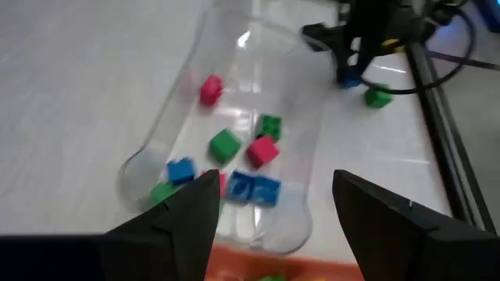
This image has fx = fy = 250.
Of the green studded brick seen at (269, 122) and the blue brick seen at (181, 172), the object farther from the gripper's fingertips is the green studded brick.
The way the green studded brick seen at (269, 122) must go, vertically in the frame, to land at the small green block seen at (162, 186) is down.
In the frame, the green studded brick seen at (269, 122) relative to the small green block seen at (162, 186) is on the right.
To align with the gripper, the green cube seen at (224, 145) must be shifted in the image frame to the right.
